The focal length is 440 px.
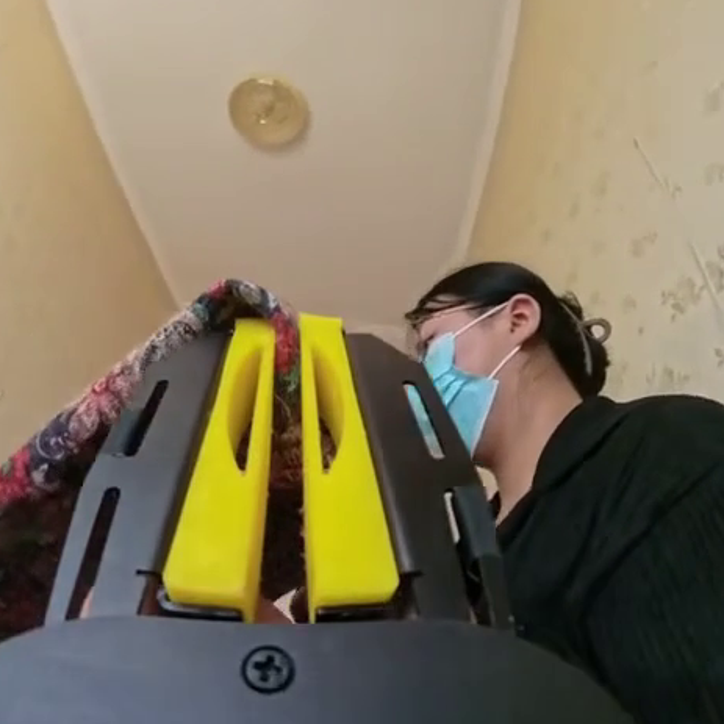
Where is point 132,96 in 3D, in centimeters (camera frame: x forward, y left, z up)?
(215.7, 136.9, 163.3)

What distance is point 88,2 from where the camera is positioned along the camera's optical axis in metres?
1.61

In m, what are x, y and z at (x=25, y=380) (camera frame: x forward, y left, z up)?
(2.179, 2.015, -0.150)

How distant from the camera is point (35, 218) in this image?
6.652 ft

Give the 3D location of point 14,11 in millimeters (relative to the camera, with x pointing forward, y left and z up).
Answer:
(1394, 1791, 1880)

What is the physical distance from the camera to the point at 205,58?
200.5cm

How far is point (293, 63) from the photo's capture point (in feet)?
6.76

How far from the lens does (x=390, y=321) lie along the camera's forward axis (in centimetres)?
398.5

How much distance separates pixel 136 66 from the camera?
6.555 ft

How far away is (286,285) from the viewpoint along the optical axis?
3597mm

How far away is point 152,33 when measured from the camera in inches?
72.26

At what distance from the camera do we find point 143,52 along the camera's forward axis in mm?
1930
